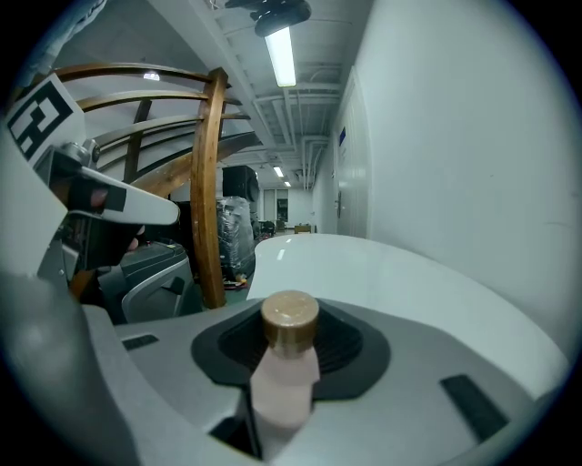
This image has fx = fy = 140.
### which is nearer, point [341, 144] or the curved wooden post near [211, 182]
curved wooden post near [211, 182]

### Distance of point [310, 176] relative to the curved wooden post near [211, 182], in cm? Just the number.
292

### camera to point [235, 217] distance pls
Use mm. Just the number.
1401

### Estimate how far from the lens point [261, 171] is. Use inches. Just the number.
132

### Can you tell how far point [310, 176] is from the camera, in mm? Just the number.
3410

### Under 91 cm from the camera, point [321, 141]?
nope

